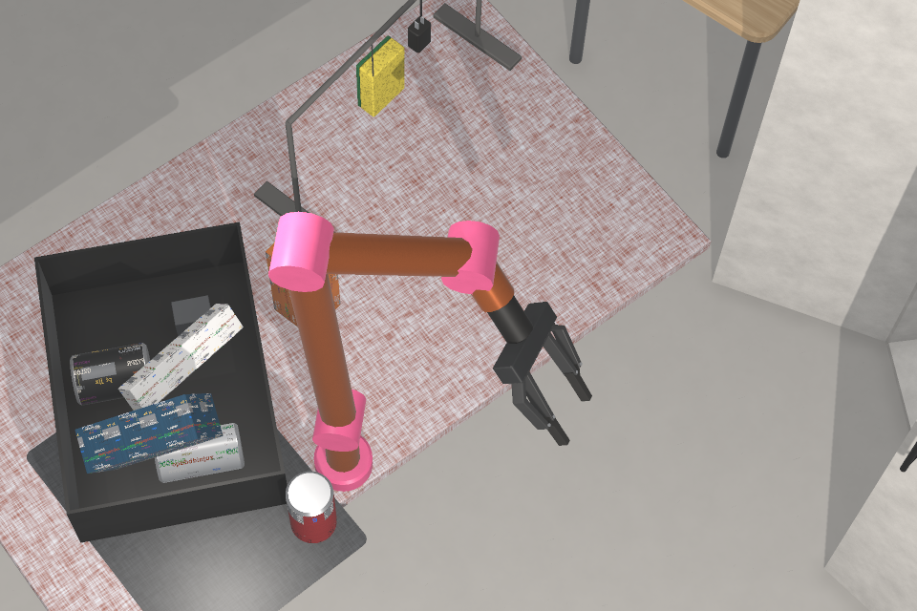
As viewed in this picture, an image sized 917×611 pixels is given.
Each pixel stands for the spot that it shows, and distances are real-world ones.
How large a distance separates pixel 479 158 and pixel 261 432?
22.25 inches

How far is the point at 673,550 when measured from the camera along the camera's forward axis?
3596mm

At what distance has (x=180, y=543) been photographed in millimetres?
2685

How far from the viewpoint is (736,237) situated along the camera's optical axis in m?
3.652

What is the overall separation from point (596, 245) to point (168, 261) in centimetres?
64.8

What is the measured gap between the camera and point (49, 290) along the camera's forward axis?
2821 millimetres

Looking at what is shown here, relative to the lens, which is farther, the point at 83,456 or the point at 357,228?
the point at 357,228

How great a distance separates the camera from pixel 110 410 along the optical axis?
276.9 cm

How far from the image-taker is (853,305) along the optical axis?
3.715 metres

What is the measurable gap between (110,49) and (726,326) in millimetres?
1434

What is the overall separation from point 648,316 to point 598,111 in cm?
48.8

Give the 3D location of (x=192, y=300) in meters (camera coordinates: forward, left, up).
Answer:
(2.798, 0.392, 0.008)

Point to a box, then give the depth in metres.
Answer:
(148, 432), 2.569 metres

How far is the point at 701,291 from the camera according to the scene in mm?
3835

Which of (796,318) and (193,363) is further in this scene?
(796,318)

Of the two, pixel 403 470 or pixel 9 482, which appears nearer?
pixel 9 482

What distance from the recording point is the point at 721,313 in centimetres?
381.4

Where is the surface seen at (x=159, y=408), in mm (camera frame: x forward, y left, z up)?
(2566, 404, -139)
